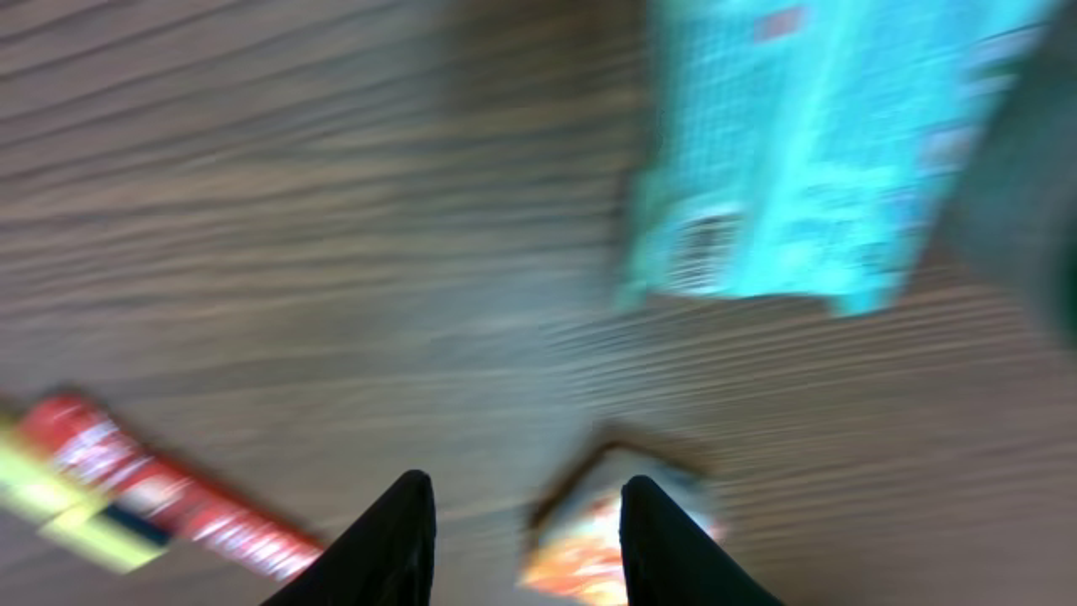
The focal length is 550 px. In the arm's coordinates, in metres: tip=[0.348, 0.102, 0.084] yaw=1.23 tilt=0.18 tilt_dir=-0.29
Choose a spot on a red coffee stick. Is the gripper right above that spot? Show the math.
Red coffee stick: at (103, 457)
Spot straight below the gripper: (533, 245)
Gap right in the image ≈ -0.168 m
Gap up in the image ≈ -0.091 m
Image right, in the arm's axes = (cos(yaw), sin(yaw)) = (cos(1.23), sin(1.23)) = (0.334, 0.942)
Image up, in the arm's axes = (-sin(yaw), cos(yaw)) = (-0.942, 0.334)
Move = gap right × image right + gap up × image up = -0.168 × (0.334, 0.942) + (-0.091) × (-0.942, 0.334) = (0.030, -0.189) m
New position = tip + move = (0.348, 0.102) + (0.030, -0.189) = (0.378, -0.087) m
Distance to move = √(0.030² + (-0.189)²) = 0.191 m
Lined up (within 0.02 m)? 0.191 ≥ 0.02, so no
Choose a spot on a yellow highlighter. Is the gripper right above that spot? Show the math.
Yellow highlighter: at (73, 514)
Spot straight below the gripper: (533, 245)
Gap right in the image ≈ -0.191 m
Gap up in the image ≈ -0.121 m
Image right, in the arm's axes = (cos(yaw), sin(yaw)) = (cos(1.23), sin(1.23)) = (0.334, 0.942)
Image up, in the arm's axes = (-sin(yaw), cos(yaw)) = (-0.942, 0.334)
Move = gap right × image right + gap up × image up = -0.191 × (0.334, 0.942) + (-0.121) × (-0.942, 0.334) = (0.050, -0.220) m
New position = tip + move = (0.348, 0.102) + (0.050, -0.220) = (0.398, -0.118) m
Distance to move = √(0.050² + (-0.220)²) = 0.226 m
Lined up (within 0.02 m)? 0.226 ≥ 0.02, so no
